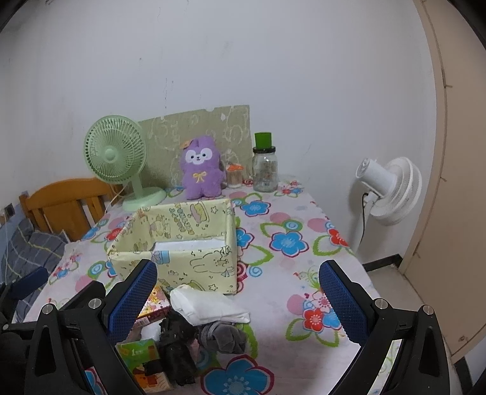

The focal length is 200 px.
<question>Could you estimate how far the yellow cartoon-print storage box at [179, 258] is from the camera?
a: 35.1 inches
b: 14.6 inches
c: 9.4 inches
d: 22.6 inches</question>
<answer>c</answer>
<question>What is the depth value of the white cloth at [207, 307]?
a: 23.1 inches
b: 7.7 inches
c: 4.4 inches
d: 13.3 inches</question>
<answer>b</answer>
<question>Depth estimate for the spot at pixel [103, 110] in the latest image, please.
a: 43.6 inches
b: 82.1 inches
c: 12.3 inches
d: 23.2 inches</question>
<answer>d</answer>
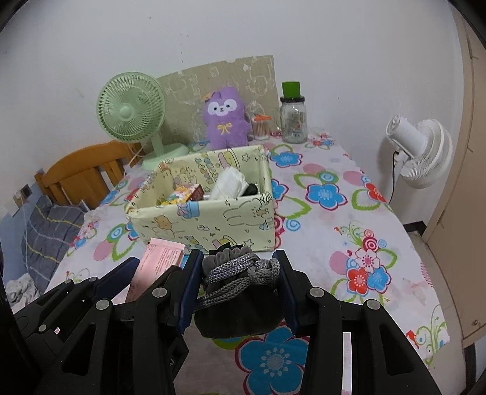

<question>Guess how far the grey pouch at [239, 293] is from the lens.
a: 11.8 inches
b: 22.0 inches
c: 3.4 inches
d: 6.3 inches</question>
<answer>c</answer>
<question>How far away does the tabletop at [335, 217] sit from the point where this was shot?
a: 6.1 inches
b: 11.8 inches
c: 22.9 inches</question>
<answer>b</answer>
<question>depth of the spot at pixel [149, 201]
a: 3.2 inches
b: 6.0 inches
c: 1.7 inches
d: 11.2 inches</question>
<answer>d</answer>
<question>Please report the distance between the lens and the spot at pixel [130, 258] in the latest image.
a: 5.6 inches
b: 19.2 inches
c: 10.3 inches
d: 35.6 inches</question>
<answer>a</answer>
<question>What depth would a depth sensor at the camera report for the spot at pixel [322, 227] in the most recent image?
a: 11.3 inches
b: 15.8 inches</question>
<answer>a</answer>
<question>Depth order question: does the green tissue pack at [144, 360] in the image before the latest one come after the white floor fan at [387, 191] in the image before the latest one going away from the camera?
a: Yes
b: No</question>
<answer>b</answer>
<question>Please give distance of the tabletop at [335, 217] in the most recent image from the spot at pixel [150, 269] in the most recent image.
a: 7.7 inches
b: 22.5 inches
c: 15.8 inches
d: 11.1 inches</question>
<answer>d</answer>
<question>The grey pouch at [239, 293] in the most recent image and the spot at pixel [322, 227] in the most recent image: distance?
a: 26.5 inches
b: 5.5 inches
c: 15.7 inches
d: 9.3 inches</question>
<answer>d</answer>
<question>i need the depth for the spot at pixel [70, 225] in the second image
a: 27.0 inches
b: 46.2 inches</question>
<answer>a</answer>
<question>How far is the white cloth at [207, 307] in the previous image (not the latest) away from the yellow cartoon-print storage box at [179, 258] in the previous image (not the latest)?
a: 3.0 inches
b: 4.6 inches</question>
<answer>a</answer>
